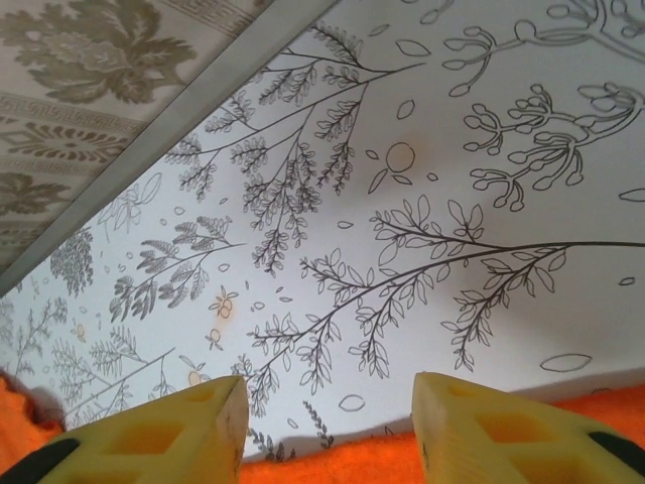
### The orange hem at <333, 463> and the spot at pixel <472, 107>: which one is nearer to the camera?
The spot at pixel <472, 107>.

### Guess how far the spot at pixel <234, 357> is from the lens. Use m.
Around 0.163 meters.

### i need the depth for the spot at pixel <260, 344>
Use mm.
Around 155 millimeters.

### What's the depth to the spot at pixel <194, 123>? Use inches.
Around 7.2 inches.

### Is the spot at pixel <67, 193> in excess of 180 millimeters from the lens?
Yes.

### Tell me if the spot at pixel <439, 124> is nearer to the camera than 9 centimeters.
No.

